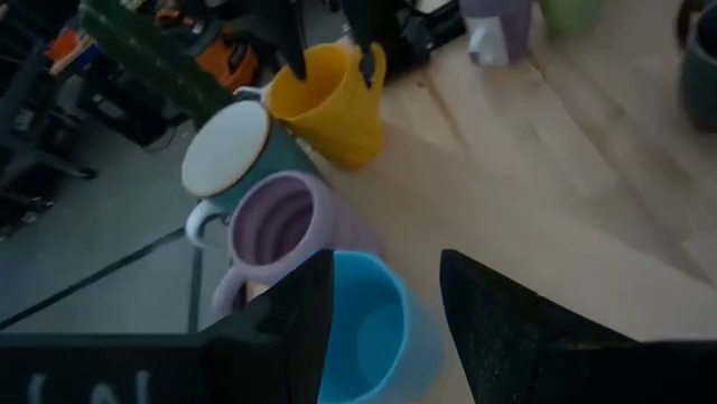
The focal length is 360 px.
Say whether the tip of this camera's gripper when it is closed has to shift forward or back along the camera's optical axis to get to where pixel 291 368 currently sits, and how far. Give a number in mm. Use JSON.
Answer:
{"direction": "back", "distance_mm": 50}

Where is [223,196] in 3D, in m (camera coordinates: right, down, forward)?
(-0.105, -0.006, 0.276)

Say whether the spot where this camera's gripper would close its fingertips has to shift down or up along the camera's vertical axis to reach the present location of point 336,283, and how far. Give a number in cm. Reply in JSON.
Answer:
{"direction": "down", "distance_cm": 3.2}

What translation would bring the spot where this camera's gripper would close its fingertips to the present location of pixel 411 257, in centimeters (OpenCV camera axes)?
(3.1, 2.3, 18.7)

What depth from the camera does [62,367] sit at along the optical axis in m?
0.034

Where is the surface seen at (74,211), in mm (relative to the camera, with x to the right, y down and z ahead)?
(-2280, 49, 2856)

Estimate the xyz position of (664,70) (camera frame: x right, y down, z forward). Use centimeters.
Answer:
(36.1, -16.0, 42.6)

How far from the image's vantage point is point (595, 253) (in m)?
0.238

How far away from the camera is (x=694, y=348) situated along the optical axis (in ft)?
0.118

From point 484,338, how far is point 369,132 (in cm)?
29.4

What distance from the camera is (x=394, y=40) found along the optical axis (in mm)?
599

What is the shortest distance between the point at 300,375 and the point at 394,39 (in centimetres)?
61.8

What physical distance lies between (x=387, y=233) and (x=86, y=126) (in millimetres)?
4194

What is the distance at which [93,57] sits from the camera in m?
2.413

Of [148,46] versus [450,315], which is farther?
[148,46]

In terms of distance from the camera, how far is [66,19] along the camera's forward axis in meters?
3.055

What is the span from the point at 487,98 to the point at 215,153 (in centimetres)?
39.5

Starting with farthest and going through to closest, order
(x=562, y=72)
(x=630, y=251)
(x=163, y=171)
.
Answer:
1. (x=163, y=171)
2. (x=562, y=72)
3. (x=630, y=251)

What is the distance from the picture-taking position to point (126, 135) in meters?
2.685

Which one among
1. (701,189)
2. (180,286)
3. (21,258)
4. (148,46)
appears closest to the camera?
(701,189)

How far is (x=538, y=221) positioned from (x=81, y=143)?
13.811 ft

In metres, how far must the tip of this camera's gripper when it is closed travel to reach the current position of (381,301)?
0.177

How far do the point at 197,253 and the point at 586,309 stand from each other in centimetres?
202.2

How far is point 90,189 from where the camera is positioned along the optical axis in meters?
2.900

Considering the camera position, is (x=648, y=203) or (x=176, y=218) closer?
(x=648, y=203)

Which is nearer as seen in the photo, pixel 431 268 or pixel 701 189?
pixel 431 268

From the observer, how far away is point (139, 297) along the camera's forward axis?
2010 millimetres
